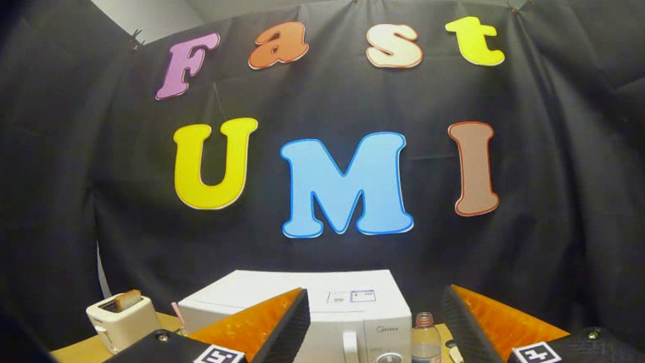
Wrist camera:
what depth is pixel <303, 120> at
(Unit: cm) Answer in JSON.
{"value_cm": 79.9}

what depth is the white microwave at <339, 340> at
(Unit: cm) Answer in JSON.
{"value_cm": 34.8}

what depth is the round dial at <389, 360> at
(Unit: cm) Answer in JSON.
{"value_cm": 33.6}

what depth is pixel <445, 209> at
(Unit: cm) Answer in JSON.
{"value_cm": 68.4}

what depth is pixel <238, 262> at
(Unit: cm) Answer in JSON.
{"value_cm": 76.4}

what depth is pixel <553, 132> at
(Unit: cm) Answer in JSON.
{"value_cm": 60.6}

